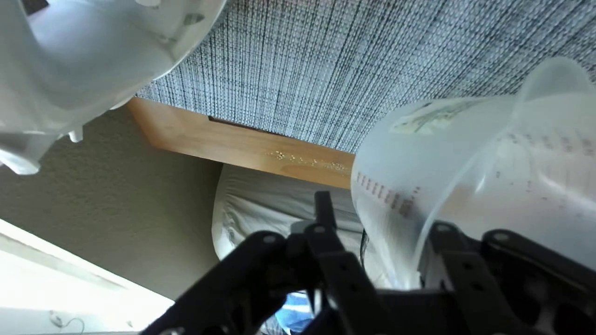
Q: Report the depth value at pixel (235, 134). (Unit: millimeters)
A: 320
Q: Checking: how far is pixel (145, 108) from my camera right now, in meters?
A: 0.31
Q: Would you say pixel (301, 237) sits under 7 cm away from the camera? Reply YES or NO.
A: NO
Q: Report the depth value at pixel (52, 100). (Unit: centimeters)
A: 10
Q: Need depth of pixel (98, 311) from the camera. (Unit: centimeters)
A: 59
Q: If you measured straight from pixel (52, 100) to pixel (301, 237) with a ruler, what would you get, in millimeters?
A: 93
